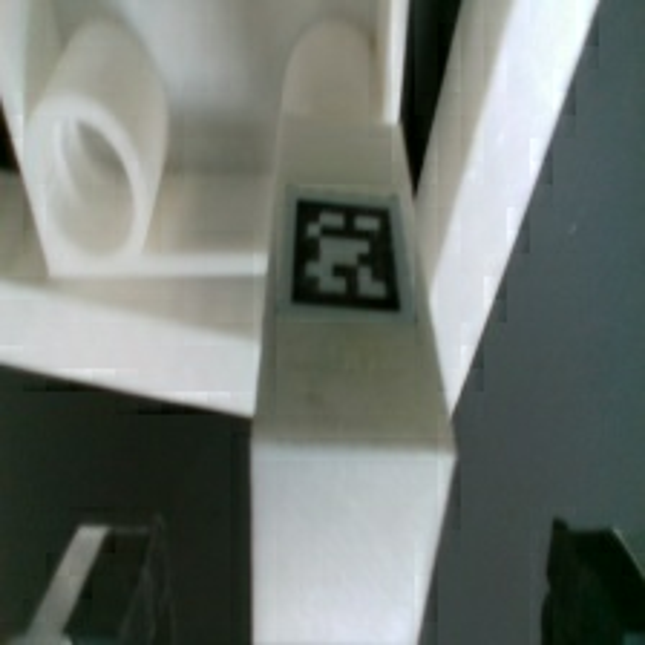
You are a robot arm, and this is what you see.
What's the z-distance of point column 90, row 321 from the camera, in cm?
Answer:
~14.0 cm
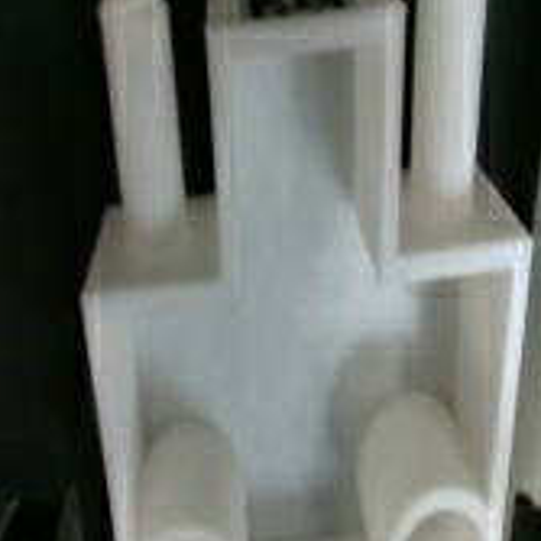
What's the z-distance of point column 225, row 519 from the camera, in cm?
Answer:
~13.7 cm
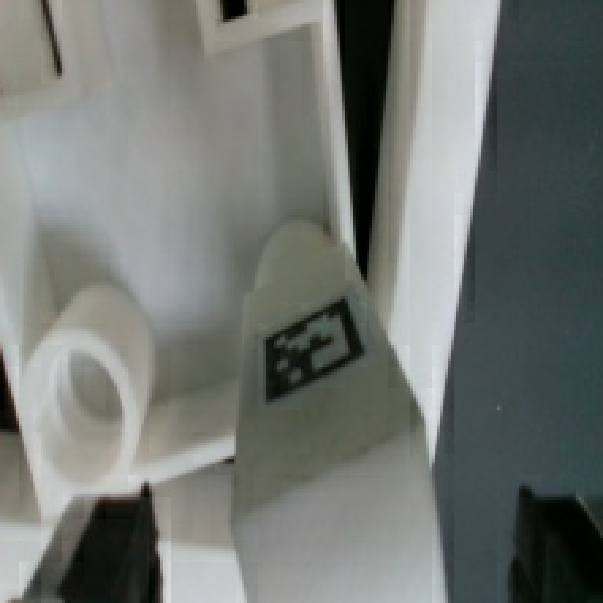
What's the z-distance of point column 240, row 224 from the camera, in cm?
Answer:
~14.9 cm
